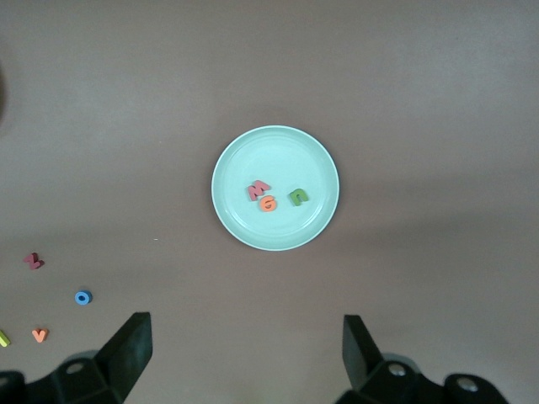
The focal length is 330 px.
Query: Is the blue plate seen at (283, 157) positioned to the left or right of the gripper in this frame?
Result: right
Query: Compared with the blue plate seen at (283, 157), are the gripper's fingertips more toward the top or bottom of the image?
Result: bottom
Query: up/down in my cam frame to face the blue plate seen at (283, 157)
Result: up
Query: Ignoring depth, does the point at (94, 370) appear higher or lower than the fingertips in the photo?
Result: lower
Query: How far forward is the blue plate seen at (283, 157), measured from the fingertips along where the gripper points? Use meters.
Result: 0.365 m
